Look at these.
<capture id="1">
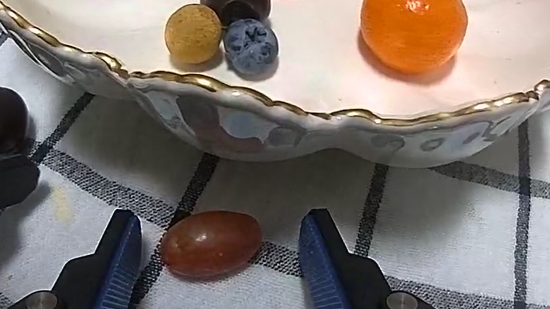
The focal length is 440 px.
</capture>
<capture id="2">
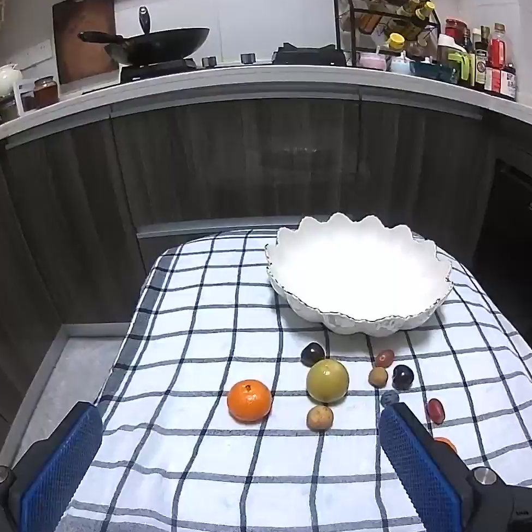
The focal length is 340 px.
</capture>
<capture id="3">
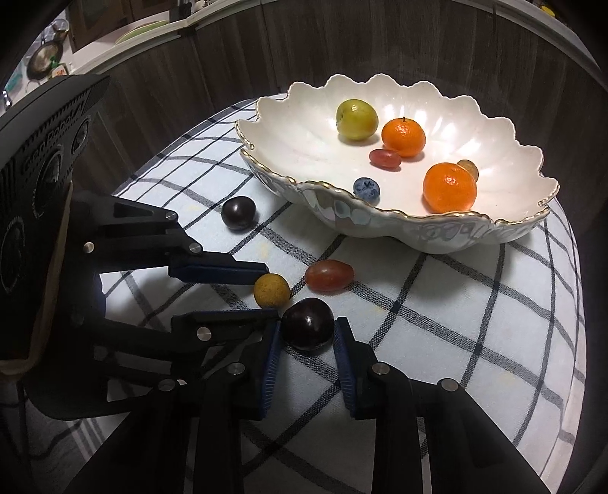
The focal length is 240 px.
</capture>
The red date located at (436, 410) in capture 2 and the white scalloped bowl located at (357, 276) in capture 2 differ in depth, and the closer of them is the red date.
